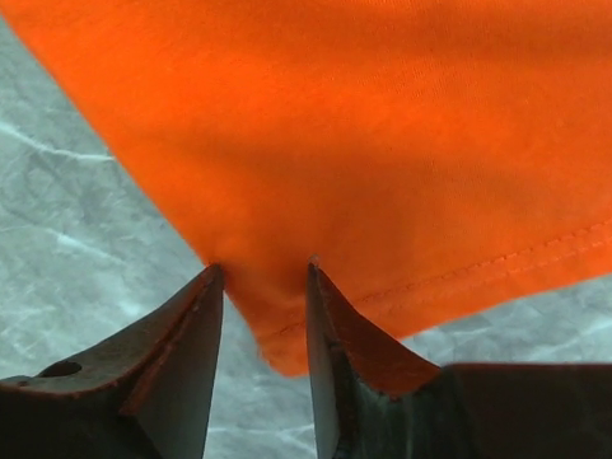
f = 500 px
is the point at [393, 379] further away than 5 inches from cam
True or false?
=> false
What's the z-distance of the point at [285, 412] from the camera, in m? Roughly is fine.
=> 0.20
